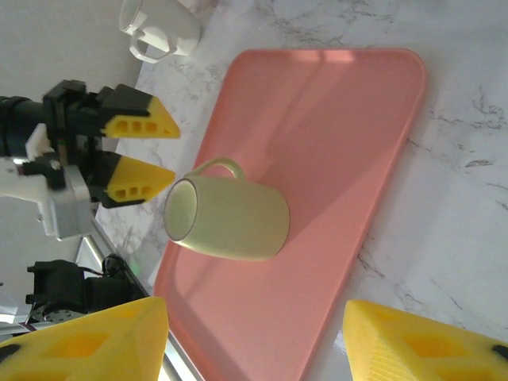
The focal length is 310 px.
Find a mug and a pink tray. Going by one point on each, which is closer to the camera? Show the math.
Mug: at (233, 217), depth ≈ 27.6 cm
Pink tray: at (314, 123), depth ≈ 31.7 cm
Comparison: 27.6 < 31.7
Closer to the camera: mug
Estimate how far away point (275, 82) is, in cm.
37.0
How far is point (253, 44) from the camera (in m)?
0.419
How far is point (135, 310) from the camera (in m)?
0.080
